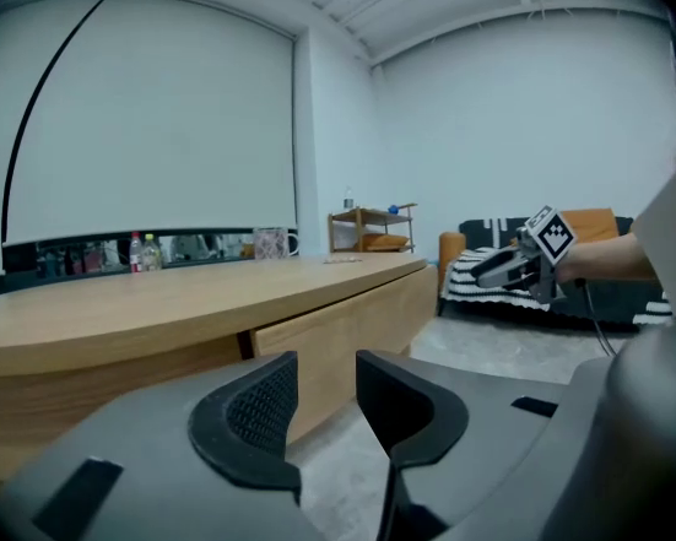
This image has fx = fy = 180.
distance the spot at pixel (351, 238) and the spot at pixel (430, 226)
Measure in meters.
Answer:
0.809 m
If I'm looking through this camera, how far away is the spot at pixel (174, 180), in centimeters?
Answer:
65.8 cm
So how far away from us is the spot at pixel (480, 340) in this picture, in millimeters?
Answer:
780 mm
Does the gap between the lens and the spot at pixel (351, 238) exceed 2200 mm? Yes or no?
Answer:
no
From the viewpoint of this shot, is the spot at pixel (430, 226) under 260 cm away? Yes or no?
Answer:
yes
